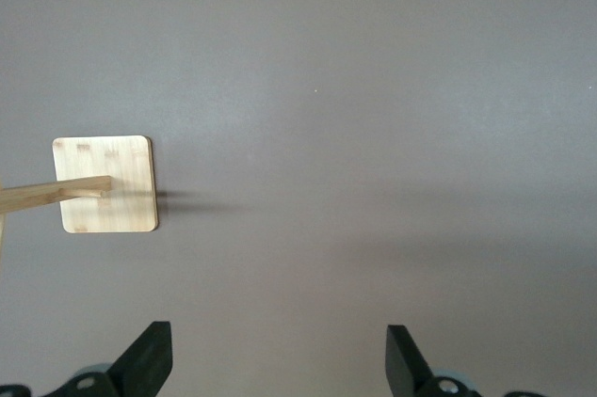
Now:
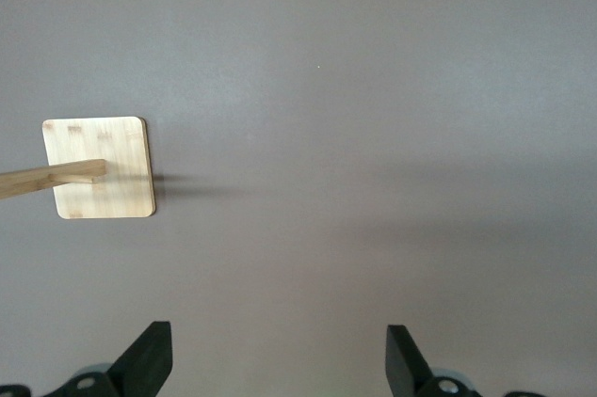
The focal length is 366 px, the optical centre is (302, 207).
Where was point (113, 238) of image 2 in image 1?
[116, 252]
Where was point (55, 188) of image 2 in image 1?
[62, 203]
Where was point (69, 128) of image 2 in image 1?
[78, 146]
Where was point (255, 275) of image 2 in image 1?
[253, 289]
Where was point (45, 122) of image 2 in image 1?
[55, 141]
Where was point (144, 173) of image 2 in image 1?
[148, 189]
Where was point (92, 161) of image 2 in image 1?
[99, 177]
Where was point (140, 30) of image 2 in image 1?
[149, 56]
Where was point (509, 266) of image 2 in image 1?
[500, 281]
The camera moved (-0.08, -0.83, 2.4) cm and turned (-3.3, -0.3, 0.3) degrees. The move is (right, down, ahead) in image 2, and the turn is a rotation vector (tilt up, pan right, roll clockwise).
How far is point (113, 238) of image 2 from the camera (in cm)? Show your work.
Match in image 1: (116, 252)
Lens distortion: small
Without the rotation = (116, 252) rotated by (3.3, 0.3, -0.3) degrees = (120, 232)
Parallax in x = 120 - 113 = 7 px, too small to triangulate
Estimated depth ≈ 61.4 cm
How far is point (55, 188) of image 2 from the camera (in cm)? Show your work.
Match in image 1: (62, 203)
Lens distortion: small
Without the rotation = (62, 203) rotated by (3.3, 0.3, -0.3) degrees = (64, 183)
Parallax in x = 64 - 55 = 9 px, too small to triangulate
Estimated depth ≈ 58.6 cm
